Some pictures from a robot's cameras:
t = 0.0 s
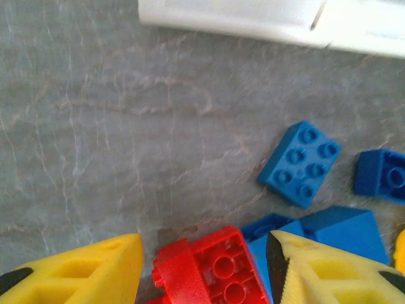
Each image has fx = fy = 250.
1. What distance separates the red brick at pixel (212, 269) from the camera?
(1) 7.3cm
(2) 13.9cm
(2)
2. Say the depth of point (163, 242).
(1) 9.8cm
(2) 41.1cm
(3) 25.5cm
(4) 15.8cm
(4)
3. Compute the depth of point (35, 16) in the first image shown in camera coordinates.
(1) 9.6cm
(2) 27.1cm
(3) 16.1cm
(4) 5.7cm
(3)
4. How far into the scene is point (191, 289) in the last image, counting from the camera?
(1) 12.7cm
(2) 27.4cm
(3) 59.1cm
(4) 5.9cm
(1)
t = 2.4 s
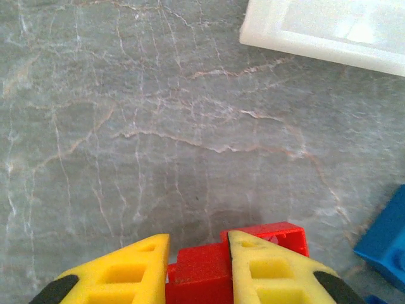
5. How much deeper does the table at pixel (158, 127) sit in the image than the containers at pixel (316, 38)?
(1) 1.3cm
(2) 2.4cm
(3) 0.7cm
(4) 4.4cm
(2)
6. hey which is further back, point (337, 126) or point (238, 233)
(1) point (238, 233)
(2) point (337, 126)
(2)
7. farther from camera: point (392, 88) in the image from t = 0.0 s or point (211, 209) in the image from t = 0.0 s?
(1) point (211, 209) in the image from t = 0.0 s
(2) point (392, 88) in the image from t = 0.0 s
(2)
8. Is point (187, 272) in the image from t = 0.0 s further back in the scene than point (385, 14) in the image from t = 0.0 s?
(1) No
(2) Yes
(1)
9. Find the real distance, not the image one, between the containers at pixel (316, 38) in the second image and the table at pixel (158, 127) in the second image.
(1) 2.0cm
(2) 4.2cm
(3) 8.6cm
(3)
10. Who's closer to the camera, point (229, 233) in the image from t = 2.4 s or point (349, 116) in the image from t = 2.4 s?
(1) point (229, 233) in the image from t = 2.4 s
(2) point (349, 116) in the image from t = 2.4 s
(1)
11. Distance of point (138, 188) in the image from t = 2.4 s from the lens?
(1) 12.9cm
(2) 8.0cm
(1)
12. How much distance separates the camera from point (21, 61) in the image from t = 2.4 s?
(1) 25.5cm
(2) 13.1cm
(2)
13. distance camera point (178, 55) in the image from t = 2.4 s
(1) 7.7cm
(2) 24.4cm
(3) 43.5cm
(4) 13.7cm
(4)
